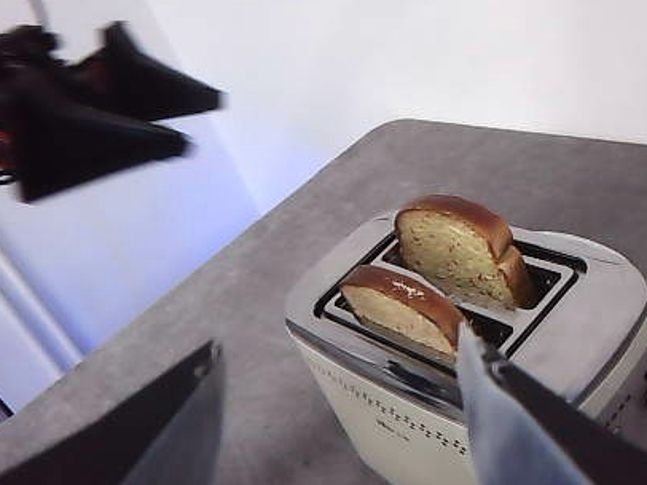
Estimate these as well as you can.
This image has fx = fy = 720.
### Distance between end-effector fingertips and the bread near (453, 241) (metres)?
0.366

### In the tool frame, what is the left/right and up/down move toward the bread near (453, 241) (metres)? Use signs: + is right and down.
0.074, 0.120

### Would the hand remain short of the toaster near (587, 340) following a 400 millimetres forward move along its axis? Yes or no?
No.

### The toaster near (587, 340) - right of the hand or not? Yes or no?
Yes.

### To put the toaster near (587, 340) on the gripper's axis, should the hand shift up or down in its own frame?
down

